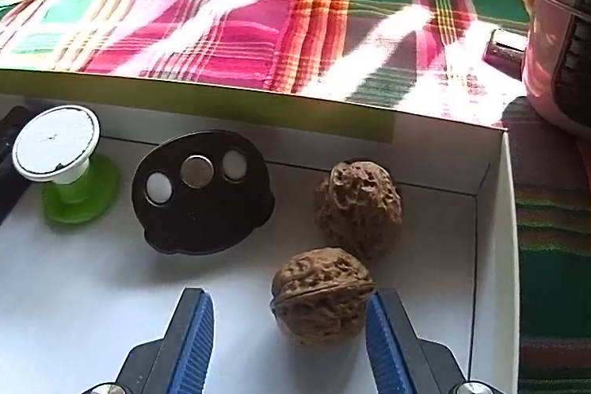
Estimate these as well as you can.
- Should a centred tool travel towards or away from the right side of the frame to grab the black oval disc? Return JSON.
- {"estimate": "away from"}
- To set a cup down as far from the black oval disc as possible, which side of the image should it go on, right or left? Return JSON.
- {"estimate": "right"}
